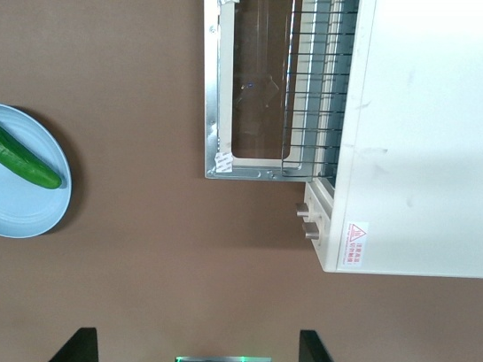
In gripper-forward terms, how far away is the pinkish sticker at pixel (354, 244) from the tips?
21.9 centimeters

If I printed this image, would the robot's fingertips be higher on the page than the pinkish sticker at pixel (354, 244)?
no

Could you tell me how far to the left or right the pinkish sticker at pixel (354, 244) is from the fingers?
right 14.9 centimeters

